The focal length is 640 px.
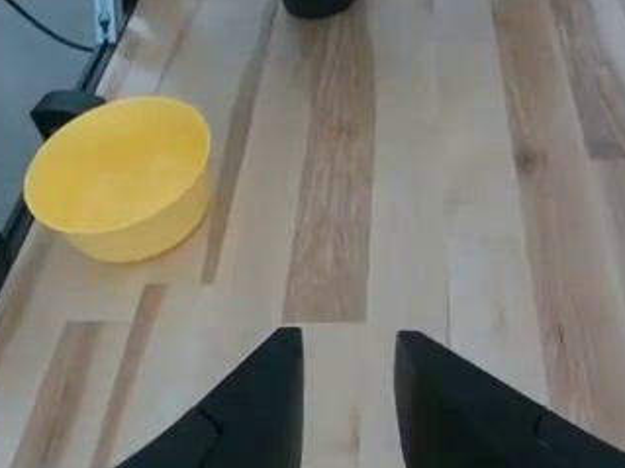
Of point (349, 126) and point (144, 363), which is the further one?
point (349, 126)

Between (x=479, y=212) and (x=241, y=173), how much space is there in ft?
0.516

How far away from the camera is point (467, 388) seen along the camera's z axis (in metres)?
0.082

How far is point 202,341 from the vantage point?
347mm

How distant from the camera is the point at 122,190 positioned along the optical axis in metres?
0.430

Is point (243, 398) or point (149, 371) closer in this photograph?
point (243, 398)

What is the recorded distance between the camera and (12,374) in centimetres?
35.1

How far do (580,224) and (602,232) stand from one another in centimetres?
1.2

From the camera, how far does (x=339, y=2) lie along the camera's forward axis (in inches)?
21.07

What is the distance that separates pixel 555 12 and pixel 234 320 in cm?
34.6

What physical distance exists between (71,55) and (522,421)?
0.658 m

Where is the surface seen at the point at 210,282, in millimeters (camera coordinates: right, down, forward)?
(-60, 29, 373)

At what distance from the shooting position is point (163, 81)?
517 millimetres

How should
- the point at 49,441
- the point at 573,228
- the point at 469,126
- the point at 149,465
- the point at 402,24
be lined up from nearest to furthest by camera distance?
1. the point at 149,465
2. the point at 49,441
3. the point at 573,228
4. the point at 469,126
5. the point at 402,24

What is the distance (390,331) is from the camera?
0.334 meters

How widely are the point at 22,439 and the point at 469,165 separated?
0.302 meters

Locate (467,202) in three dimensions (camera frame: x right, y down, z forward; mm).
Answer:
(92, -18, 384)

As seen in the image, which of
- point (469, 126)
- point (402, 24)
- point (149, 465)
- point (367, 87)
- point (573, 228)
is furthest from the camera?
point (402, 24)

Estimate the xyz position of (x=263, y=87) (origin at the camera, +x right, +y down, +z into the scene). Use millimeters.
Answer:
(-38, -113, 492)

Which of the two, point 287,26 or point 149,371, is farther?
point 287,26

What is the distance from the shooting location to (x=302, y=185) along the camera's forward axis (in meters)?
0.416

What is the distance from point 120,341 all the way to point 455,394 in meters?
0.306

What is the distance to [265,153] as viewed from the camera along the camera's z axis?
0.440 metres
